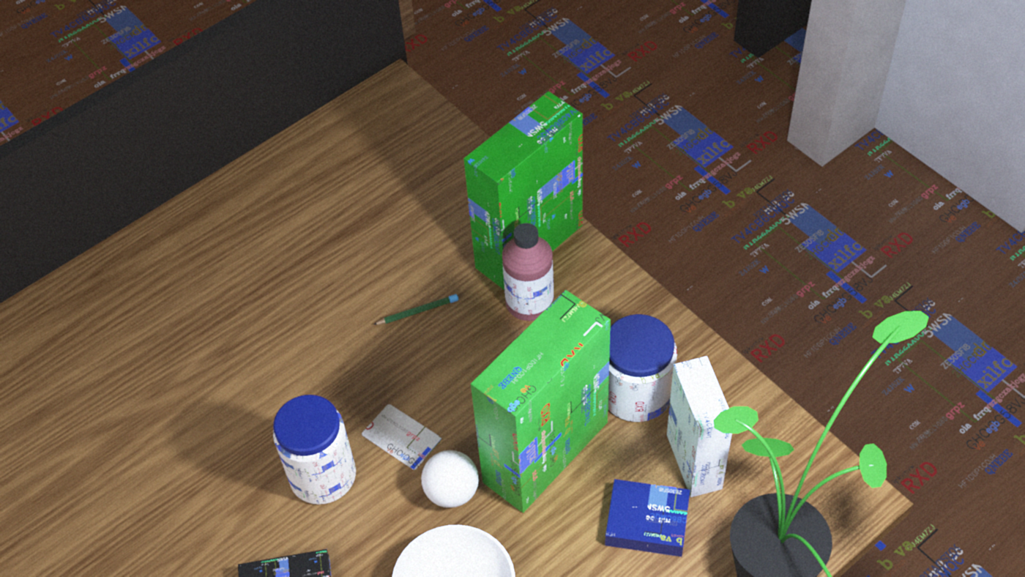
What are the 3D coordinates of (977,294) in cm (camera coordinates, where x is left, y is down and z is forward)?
(-93.0, 1.2, 279.3)

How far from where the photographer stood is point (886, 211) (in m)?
2.92

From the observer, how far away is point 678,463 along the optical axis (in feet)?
5.47

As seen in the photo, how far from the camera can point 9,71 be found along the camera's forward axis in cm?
327.7

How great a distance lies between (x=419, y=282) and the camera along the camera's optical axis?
1.85 meters

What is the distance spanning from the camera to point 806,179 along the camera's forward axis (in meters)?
2.98

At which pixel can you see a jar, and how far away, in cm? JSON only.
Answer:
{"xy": [640, 367], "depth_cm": 161.8}

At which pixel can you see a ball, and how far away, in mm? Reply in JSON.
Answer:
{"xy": [449, 479], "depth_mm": 1602}

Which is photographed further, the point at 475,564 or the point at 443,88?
the point at 443,88

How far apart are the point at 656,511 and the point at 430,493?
26.1cm

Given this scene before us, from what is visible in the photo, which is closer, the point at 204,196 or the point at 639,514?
the point at 639,514

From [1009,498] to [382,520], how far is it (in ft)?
4.53

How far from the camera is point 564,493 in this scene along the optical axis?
1.66 m

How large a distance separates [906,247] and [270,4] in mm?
1553

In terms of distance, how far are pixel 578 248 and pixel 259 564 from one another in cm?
59.4

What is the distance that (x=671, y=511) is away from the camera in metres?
1.60

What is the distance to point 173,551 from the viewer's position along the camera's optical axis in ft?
5.36

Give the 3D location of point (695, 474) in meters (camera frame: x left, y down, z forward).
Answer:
(-0.210, 0.213, 1.599)

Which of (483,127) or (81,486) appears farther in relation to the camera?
(483,127)
